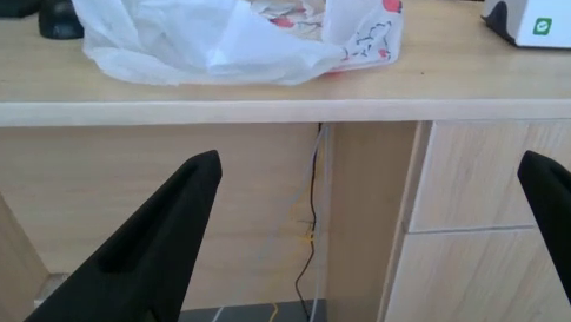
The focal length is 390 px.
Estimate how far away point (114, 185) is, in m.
0.85
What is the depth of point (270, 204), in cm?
93.0
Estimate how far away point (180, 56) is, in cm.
23.8
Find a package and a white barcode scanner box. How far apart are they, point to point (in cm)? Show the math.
Package: at (299, 18), depth ≈ 38.3 cm
White barcode scanner box: at (545, 7), depth ≈ 39.6 cm
Gap in the image plane ≈ 25.5 cm
Depth gap = 39.6 - 38.3 = 1.3 cm
Distance = √(gap in the image plane² + depth gap²) = √(25.5² + 1.3²) = 25.5 cm
